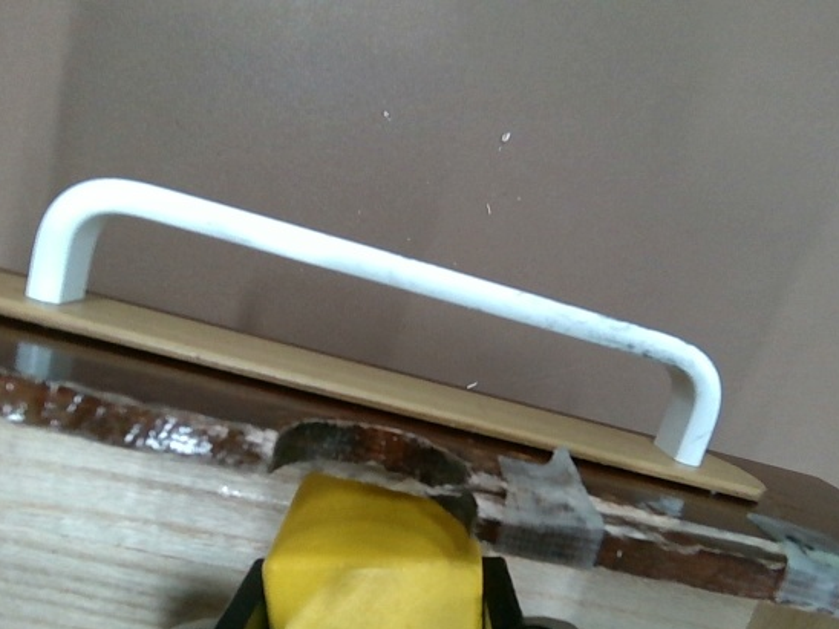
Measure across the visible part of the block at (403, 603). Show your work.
Physical span ≈ 5.0 cm
Edge pixels: (265, 603), (487, 603)
Apparent span = 487 − 265 = 222 px
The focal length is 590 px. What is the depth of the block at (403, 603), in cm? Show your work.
Depth = focal length × physical span ÷ apparent span = 590 × 5.0 ÷ 222 = 13.3 cm
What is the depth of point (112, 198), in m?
0.122
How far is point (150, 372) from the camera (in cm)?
11.3
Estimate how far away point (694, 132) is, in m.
0.275
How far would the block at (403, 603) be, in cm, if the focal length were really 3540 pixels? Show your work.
Depth = focal length × physical span ÷ apparent span = 3540 × 5.0 ÷ 222 = 79.7 cm
